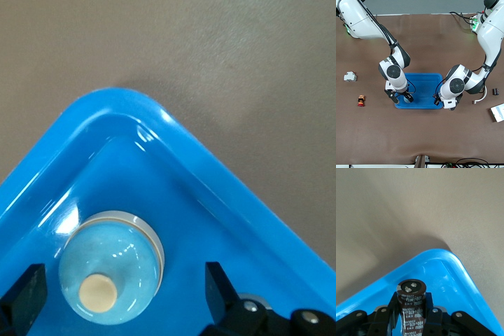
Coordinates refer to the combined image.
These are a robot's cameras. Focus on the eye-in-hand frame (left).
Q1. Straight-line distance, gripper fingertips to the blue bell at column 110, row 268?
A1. Close to 1.0 in.

